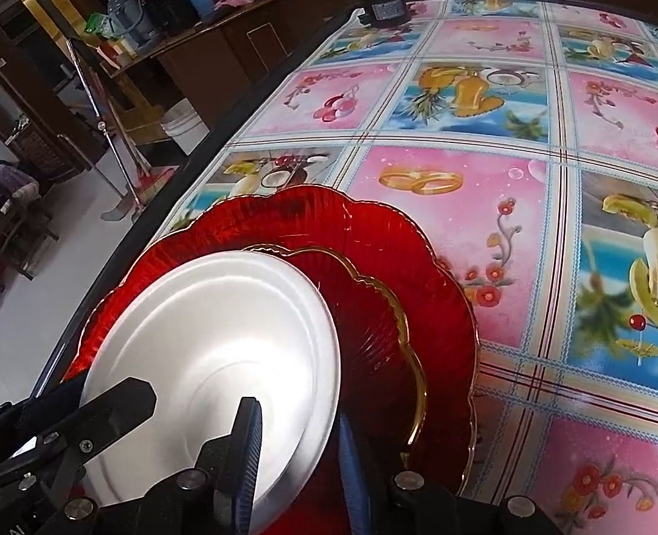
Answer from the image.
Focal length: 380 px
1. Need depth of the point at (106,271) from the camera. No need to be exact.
298 millimeters
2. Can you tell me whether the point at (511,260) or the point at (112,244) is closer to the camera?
the point at (511,260)
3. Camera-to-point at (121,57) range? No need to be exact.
1468 millimeters
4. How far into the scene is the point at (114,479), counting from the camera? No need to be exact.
126 millimeters
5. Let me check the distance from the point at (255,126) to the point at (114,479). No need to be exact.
332 millimeters
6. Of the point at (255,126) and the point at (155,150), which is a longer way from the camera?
the point at (155,150)
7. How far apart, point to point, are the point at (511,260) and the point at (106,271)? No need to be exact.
319 millimeters
